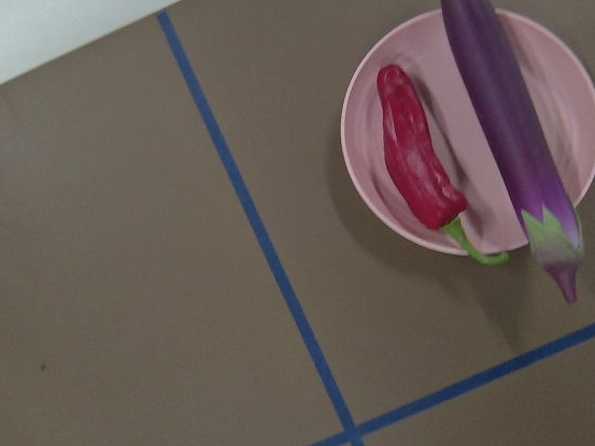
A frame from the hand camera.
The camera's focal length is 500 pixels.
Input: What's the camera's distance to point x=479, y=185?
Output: 40.4 cm
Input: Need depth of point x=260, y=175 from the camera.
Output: 42.5 cm
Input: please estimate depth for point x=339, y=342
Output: 41.4 cm
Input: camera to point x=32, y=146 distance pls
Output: 44.5 cm
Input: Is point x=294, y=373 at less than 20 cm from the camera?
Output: no
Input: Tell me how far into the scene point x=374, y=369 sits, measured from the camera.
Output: 41.0 cm
